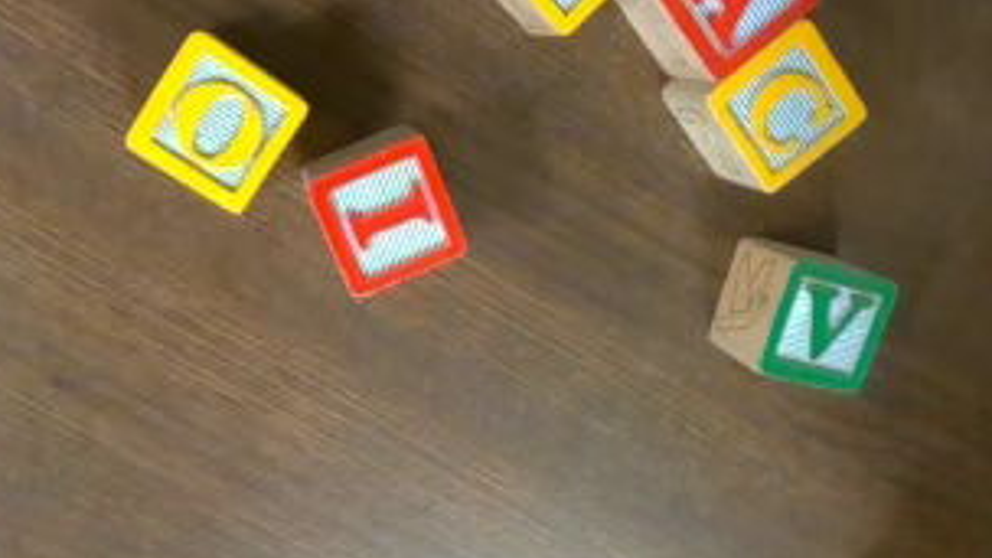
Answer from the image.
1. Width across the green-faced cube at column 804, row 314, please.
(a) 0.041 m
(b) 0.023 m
(a) 0.041 m
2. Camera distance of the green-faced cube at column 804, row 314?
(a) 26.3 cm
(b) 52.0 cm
(a) 26.3 cm
